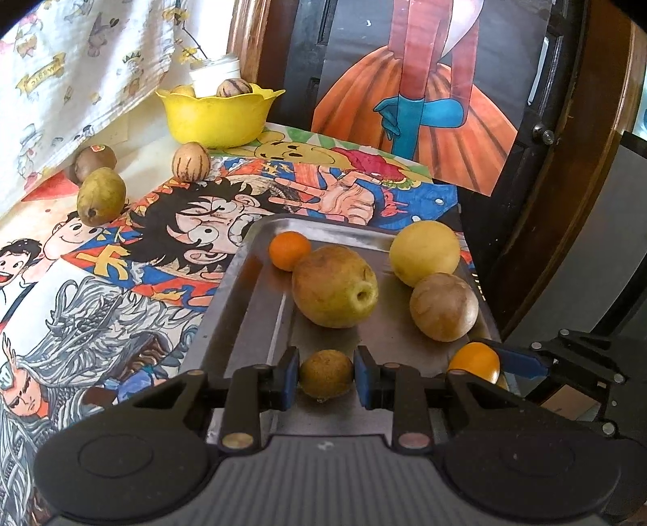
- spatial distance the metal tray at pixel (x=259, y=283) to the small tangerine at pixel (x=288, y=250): 34 mm
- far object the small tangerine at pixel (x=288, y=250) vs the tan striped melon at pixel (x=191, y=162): The tan striped melon
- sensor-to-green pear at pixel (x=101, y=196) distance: 213 mm
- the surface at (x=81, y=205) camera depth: 203 mm
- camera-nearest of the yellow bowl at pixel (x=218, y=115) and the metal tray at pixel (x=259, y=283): The metal tray
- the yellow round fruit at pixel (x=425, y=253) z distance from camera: 218 mm
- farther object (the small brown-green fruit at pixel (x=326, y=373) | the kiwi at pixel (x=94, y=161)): The kiwi
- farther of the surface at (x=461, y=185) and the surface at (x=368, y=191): The surface at (x=461, y=185)
